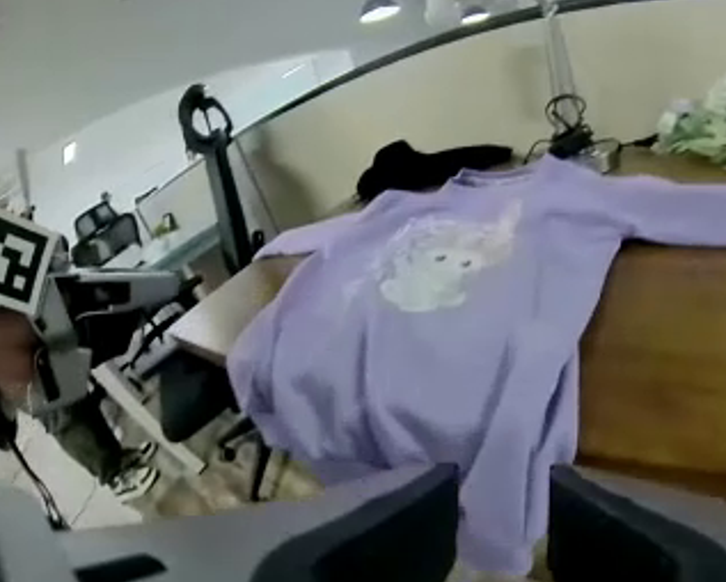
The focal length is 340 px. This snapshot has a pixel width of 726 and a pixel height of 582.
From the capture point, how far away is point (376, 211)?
48.0 cm

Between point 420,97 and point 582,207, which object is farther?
point 420,97

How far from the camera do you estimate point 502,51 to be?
53.9 centimetres

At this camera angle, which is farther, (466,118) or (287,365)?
(466,118)

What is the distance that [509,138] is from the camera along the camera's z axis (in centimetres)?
61.9

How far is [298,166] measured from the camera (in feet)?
3.632

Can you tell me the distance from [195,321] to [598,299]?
1.816ft

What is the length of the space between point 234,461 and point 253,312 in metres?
1.178

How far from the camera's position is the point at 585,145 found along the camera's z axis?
1.302ft

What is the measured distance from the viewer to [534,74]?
52.0cm

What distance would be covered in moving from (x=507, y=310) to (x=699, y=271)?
6.18 inches

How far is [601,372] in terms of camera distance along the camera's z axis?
0.161m

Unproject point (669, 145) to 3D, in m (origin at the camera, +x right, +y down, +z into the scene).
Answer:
(0.440, -0.238, 0.359)

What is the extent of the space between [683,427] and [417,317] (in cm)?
19.8

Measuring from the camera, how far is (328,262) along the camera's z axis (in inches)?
17.00

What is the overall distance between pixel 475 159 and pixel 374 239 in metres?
0.360

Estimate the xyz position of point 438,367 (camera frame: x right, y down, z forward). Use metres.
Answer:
(0.047, 0.050, 0.221)

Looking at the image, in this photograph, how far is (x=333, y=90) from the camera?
86.2 centimetres

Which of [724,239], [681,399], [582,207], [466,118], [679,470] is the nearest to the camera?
[679,470]

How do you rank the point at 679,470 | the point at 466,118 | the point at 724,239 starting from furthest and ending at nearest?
the point at 466,118 → the point at 724,239 → the point at 679,470

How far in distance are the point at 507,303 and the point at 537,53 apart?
549 millimetres

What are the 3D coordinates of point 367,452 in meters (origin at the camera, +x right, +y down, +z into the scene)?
(-0.002, 0.107, 0.227)
